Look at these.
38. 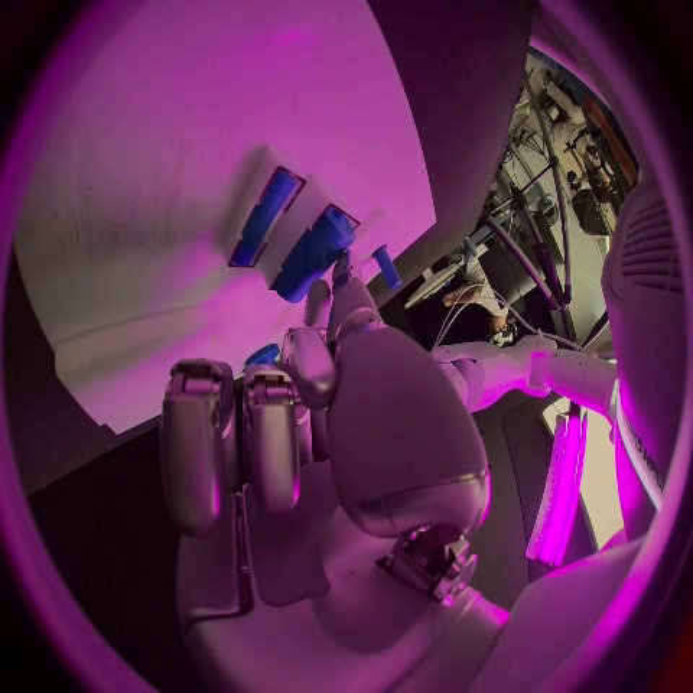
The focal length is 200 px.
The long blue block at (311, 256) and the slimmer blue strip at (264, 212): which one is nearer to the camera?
The slimmer blue strip.
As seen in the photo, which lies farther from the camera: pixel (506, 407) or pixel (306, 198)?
Pixel (506, 407).
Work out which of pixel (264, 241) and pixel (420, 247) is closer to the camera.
Pixel (264, 241).
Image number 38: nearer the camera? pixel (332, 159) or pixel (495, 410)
Pixel (332, 159).
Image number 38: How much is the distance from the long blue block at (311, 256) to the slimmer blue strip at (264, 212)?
~3.7cm.
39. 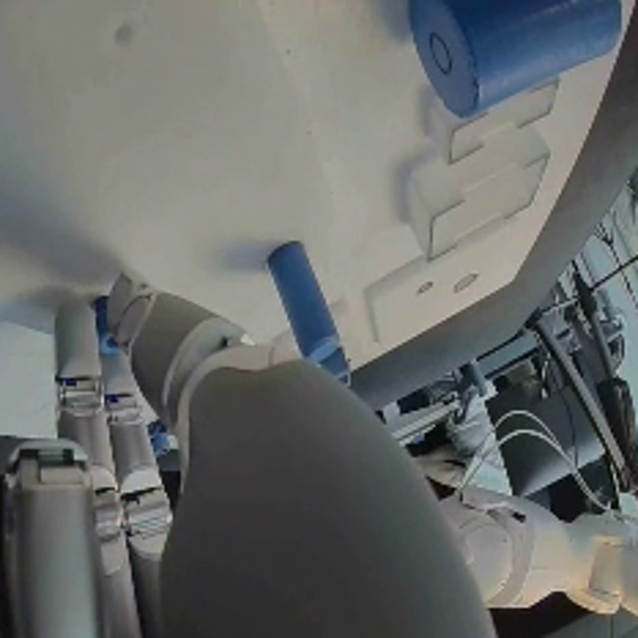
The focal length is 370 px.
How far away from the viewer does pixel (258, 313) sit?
~19.7cm.
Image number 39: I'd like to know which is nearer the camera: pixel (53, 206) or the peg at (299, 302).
Pixel (53, 206).
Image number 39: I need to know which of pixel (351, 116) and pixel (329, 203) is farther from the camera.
Pixel (329, 203).
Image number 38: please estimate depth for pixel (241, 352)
~24.6cm.
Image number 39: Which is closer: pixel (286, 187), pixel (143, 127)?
Pixel (143, 127).
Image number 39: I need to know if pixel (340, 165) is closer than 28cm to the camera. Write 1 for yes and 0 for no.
1
